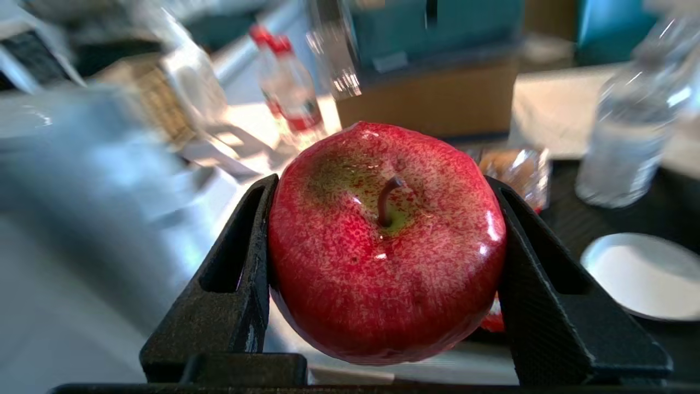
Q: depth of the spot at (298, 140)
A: Roughly 0.695 m.
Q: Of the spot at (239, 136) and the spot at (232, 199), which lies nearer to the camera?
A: The spot at (232, 199), by the look of it.
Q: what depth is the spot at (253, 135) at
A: It's 0.728 m away.
